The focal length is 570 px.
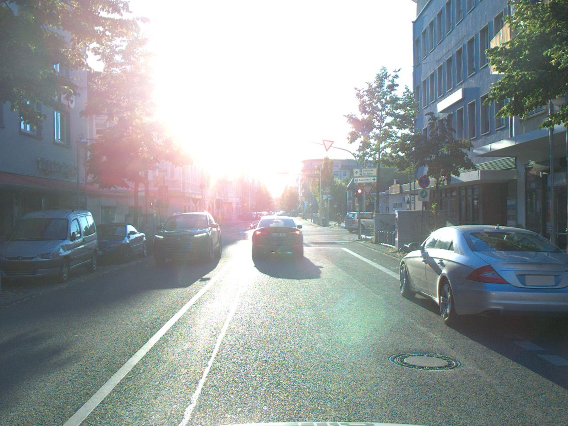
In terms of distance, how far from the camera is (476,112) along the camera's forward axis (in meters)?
28.0

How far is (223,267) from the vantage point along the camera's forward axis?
17039mm

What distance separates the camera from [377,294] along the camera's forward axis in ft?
36.4

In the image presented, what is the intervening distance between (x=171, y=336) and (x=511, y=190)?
20251 mm

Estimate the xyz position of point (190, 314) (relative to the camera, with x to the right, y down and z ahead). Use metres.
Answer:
(-1.41, 1.47, 8.78)

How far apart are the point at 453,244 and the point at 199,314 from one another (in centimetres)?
402

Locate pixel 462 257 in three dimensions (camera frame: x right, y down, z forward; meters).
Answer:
(2.51, 0.60, 8.01)

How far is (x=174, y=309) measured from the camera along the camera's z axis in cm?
930

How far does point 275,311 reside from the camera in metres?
9.08

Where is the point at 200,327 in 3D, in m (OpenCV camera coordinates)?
(-1.15, 1.49, 7.91)

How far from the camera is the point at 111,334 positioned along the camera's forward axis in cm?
740

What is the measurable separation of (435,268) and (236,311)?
10.5 ft

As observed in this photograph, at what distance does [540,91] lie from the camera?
1051 cm

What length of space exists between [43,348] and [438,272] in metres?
5.72

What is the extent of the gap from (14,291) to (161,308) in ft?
16.1

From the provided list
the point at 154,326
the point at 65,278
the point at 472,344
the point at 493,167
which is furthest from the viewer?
the point at 493,167

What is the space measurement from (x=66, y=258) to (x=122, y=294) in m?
3.69

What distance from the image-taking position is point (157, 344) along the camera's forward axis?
6755 millimetres

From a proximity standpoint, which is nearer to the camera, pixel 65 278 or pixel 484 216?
pixel 65 278

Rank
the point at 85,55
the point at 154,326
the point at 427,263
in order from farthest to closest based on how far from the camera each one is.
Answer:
the point at 85,55, the point at 427,263, the point at 154,326

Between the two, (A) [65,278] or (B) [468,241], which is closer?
(B) [468,241]

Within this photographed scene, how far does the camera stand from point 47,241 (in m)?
14.3

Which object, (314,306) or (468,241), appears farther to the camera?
(314,306)
